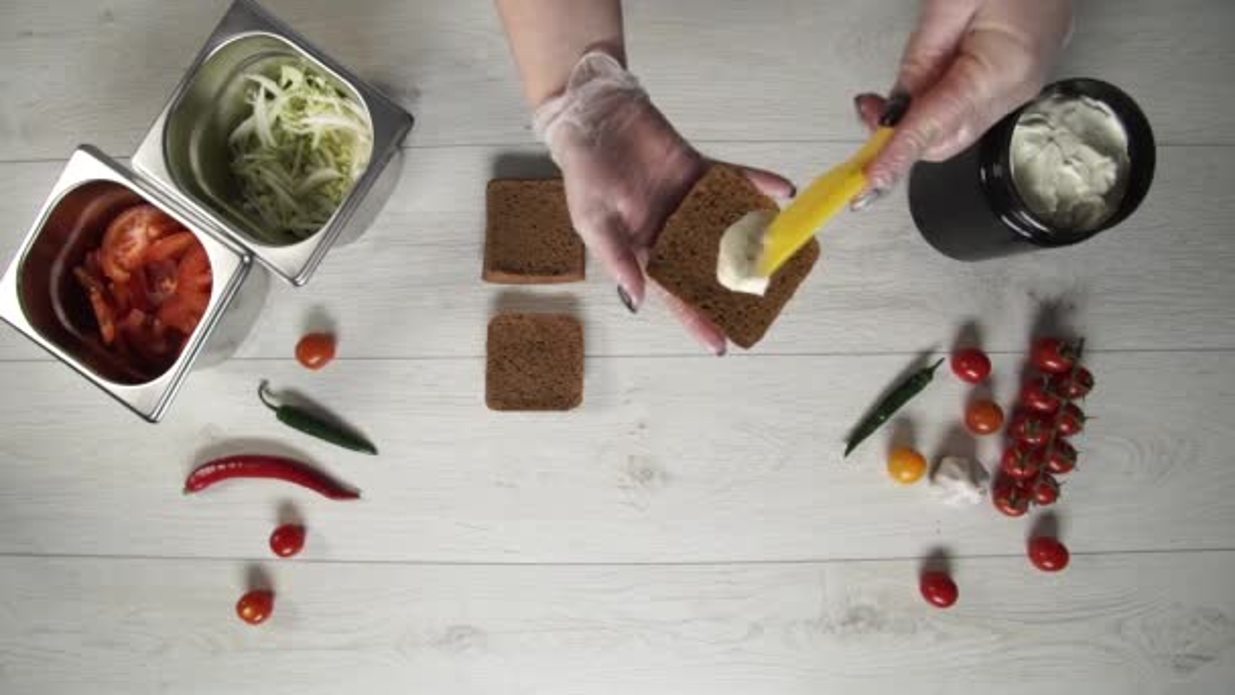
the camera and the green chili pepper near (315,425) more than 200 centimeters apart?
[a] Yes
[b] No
b
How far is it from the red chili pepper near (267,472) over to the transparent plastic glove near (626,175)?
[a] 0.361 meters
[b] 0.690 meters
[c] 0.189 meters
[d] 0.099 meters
a
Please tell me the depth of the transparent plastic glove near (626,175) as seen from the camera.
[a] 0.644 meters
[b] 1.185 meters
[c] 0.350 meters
a
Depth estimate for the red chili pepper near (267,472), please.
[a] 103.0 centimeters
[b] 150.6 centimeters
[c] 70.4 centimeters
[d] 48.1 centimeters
c
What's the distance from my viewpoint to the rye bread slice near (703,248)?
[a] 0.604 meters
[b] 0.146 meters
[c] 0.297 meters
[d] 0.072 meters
a
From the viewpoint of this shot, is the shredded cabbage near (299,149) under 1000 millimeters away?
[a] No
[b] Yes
b
